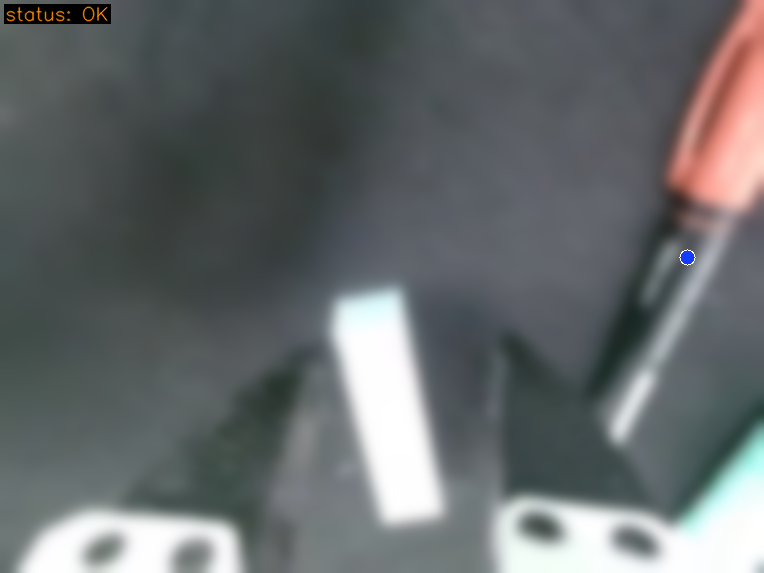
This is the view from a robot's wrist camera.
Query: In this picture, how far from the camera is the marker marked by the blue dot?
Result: Around 10.7 centimeters.
